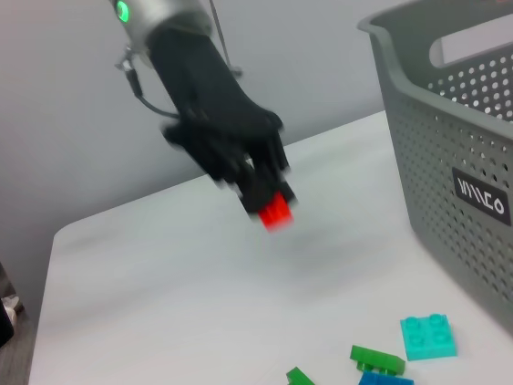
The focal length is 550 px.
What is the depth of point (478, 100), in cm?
51.1
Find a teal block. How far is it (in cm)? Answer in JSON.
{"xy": [428, 339], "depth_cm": 37.1}
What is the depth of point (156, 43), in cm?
43.9
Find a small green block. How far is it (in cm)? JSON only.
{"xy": [370, 359], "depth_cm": 36.6}
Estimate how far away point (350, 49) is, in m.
0.795
